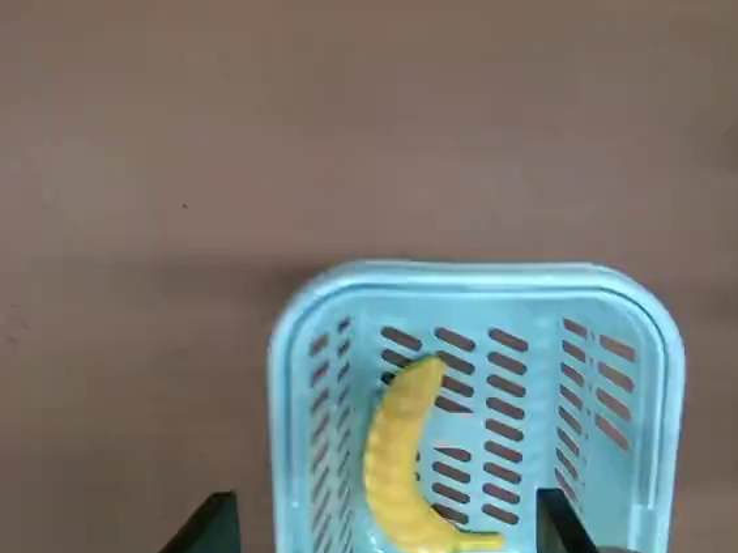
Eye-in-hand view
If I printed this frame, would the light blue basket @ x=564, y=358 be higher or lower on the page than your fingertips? higher
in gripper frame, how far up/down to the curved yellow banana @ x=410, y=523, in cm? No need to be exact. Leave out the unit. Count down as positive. 13
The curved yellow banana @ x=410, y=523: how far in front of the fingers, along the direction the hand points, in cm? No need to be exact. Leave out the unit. 22
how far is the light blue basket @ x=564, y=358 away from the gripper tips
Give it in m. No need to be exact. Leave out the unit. 0.24
